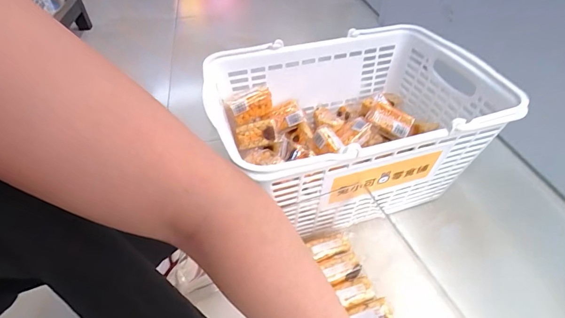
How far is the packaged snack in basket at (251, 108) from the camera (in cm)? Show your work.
Edge pixels: (226, 114), (271, 98)
Real span ≈ 9.1 cm
Span in pixels = √((271 - 226)² + (114 - 98)²) = 48 px
Focal length ≈ 320 px
Distance = focal length · real span / span in pixels = 320 · 9.1 / 48 = 60.7 cm
